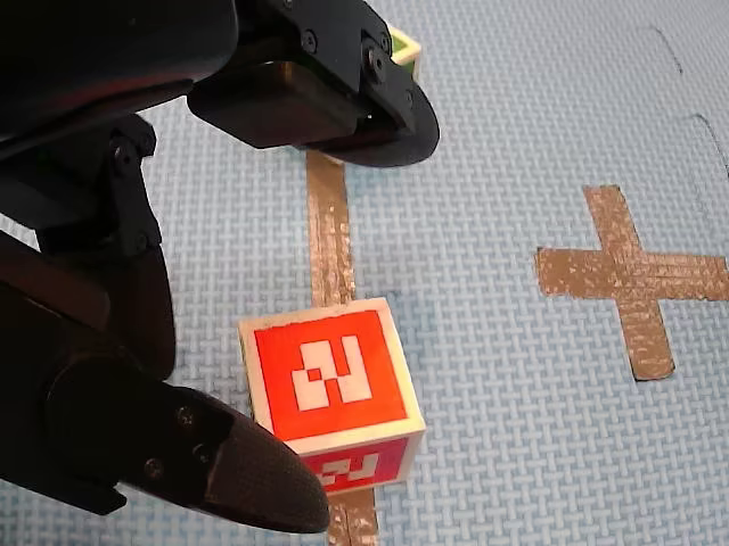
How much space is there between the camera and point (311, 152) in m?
0.23

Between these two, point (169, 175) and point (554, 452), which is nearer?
point (554, 452)

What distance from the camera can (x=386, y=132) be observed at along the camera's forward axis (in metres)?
0.15

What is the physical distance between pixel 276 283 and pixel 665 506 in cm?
12.1

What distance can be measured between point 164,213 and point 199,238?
0.01 meters

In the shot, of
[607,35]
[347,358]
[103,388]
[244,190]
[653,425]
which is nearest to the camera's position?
[103,388]

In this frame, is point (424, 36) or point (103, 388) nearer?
point (103, 388)

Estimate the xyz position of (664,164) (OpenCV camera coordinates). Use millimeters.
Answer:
(117, -49, 233)

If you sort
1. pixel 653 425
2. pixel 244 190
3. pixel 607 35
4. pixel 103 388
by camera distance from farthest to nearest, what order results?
pixel 607 35 > pixel 244 190 > pixel 653 425 > pixel 103 388

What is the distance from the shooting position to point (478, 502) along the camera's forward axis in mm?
176

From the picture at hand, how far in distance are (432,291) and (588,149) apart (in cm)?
8.1

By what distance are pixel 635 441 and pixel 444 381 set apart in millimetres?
55

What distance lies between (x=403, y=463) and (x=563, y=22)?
0.652 feet

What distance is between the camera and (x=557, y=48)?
26.4 centimetres

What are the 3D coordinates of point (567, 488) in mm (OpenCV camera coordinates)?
(61, 45, 178)

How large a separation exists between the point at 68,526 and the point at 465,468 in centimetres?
9.7

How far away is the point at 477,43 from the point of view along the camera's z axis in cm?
26.2

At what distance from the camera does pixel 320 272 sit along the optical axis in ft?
0.68

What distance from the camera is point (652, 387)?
191 millimetres

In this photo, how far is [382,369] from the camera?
6.11 inches

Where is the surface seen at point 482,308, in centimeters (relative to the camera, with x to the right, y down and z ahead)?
(4.3, 0.0, 20.3)

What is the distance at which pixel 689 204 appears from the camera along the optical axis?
0.23 metres

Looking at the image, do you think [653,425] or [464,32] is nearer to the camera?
[653,425]
